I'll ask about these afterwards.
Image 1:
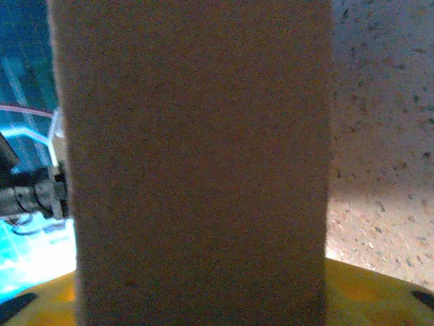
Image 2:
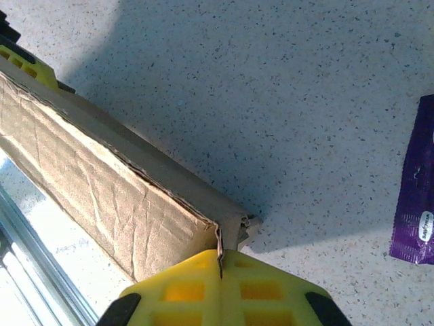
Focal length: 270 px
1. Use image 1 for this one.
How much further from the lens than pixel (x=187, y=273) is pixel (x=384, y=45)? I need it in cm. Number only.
3.1
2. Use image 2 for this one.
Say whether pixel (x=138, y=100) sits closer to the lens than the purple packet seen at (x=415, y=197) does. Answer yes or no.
No.
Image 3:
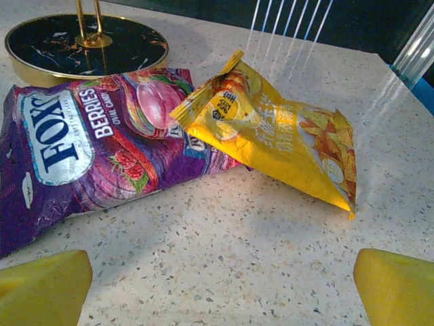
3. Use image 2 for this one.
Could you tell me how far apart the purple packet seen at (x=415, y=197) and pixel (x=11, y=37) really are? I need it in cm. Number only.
40.8
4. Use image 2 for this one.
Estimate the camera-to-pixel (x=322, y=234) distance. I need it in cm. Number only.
24.7
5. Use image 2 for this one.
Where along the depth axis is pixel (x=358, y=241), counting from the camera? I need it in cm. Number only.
23.5
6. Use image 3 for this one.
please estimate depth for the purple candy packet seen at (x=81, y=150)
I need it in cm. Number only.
16.0
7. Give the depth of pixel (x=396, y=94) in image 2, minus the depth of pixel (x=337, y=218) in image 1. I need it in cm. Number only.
10.4
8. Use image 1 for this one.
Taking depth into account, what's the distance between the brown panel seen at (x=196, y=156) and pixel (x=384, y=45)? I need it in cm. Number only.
7.8
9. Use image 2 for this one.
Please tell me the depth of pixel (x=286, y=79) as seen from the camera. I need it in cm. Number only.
26.5
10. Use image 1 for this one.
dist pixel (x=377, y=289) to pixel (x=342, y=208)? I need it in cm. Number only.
6.0
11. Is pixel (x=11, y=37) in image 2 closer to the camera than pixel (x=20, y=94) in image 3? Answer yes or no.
No.
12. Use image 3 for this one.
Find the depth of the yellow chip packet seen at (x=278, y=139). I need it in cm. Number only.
19.5
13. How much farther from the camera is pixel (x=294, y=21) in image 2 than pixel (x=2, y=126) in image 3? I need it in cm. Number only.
6.5
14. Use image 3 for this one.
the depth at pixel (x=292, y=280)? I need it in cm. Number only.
15.5
